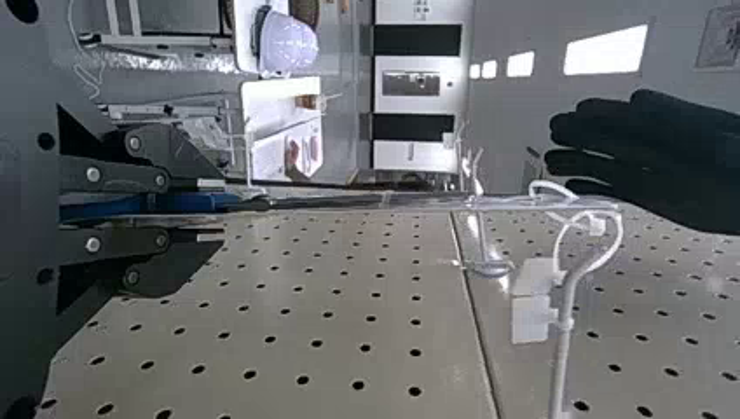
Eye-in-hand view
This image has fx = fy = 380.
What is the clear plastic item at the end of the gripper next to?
It is next to the curved end of a white hook on the pegboard.
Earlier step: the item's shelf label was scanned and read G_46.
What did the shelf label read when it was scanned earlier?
The shelf label read G_46.
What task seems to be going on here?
Hanging or removing a packaged item on a pegboard hook.
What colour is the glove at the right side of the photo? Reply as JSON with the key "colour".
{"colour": "black"}
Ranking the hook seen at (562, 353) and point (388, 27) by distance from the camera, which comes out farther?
point (388, 27)
